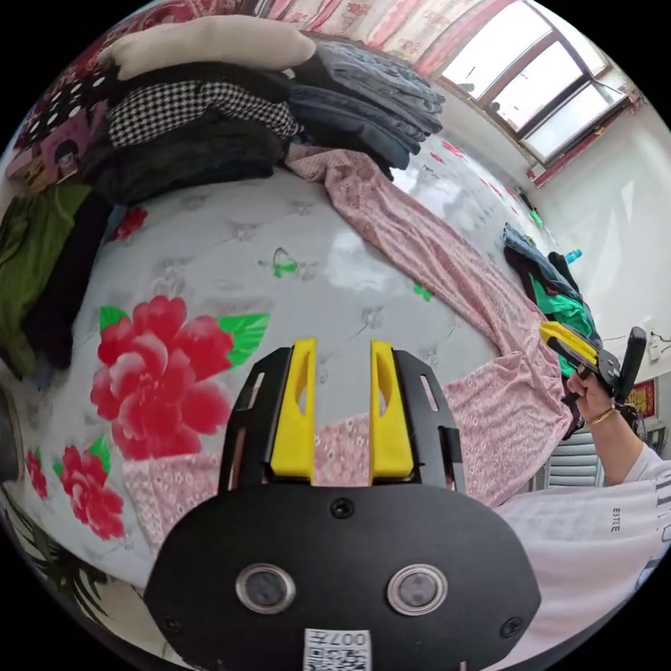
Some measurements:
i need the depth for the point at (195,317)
~22.4 cm
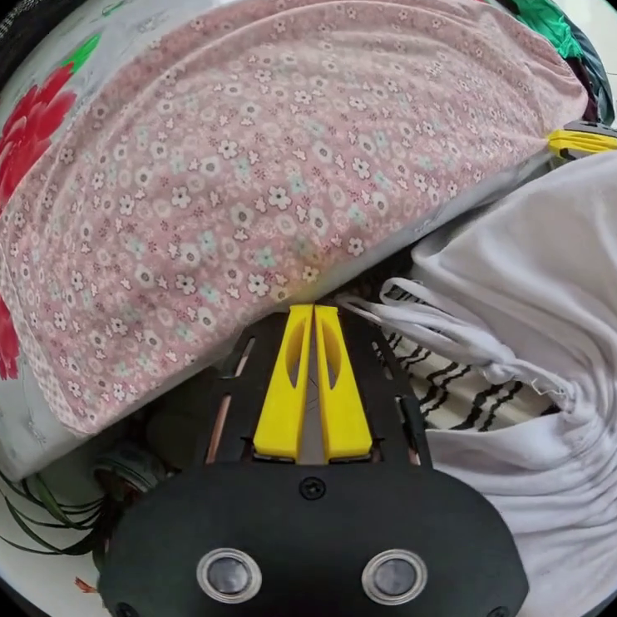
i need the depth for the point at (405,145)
~12.8 cm
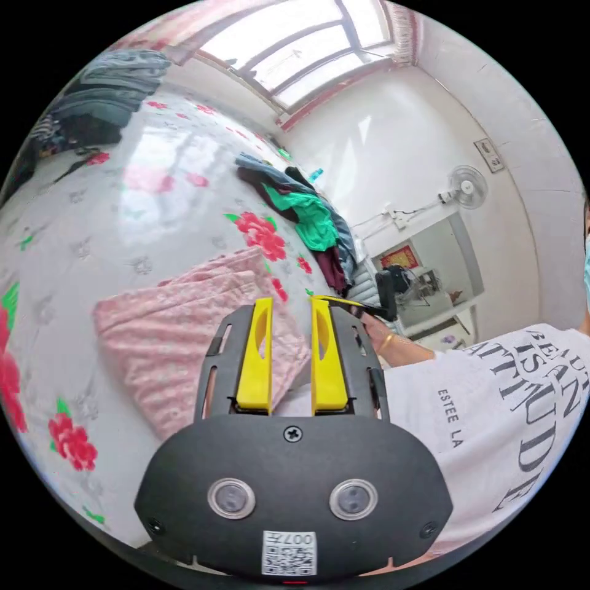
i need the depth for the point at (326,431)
~4.6 cm
